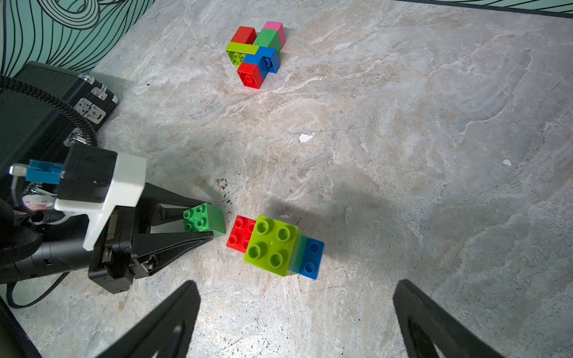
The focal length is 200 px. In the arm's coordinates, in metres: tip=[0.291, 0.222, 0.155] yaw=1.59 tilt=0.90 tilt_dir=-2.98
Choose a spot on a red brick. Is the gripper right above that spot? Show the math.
Red brick: pixel (240, 233)
Where the gripper would land: (315, 281)
Gap right in the picture ≈ -0.072 m
Gap up in the picture ≈ 0.042 m
Picture right, in the arm's axes = (cos(yaw), sin(yaw)) = (cos(1.59), sin(1.59)) = (-0.019, 1.000)
Picture up, in the arm's axes = (-sin(yaw), cos(yaw)) = (-1.000, -0.019)
Move = gap right × picture right + gap up × picture up = -0.072 × (-0.019, 1.000) + 0.042 × (-1.000, -0.019) = (-0.041, -0.073) m
New position = tip + move = (0.291, 0.222) + (-0.041, -0.073) = (0.250, 0.149) m
Length of the move = √((-0.041)² + (-0.073)²) = 0.084 m
Lined up (within 0.02 m)? 0.084 ≥ 0.02, so no
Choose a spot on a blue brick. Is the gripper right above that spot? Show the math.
Blue brick: pixel (312, 257)
Where the gripper would land: (315, 281)
Gap right in the picture ≈ 0.001 m
Gap up in the picture ≈ 0.020 m
Picture right, in the arm's axes = (cos(yaw), sin(yaw)) = (cos(1.59), sin(1.59)) = (-0.019, 1.000)
Picture up, in the arm's axes = (-sin(yaw), cos(yaw)) = (-1.000, -0.019)
Move = gap right × picture right + gap up × picture up = 0.001 × (-0.019, 1.000) + 0.020 × (-1.000, -0.019) = (-0.020, 0.001) m
New position = tip + move = (0.291, 0.222) + (-0.020, 0.001) = (0.271, 0.223) m
Length of the move = √((-0.020)² + 0.001²) = 0.02002 m
Lined up (within 0.02 m)? 0.02002 ≥ 0.02, so no
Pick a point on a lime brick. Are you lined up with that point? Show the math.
Lime brick: pixel (272, 245)
Where the gripper would land: (315, 281)
Gap right in the picture ≈ -0.021 m
Gap up in the picture ≈ 0.024 m
Picture right, in the arm's axes = (cos(yaw), sin(yaw)) = (cos(1.59), sin(1.59)) = (-0.019, 1.000)
Picture up, in the arm's axes = (-sin(yaw), cos(yaw)) = (-1.000, -0.019)
Move = gap right × picture right + gap up × picture up = -0.021 × (-0.019, 1.000) + 0.024 × (-1.000, -0.019) = (-0.024, -0.021) m
New position = tip + move = (0.291, 0.222) + (-0.024, -0.021) = (0.267, 0.201) m
Length of the move = √((-0.024)² + (-0.021)²) = 0.032 m
Lined up (within 0.02 m)? 0.032 ≥ 0.02, so no
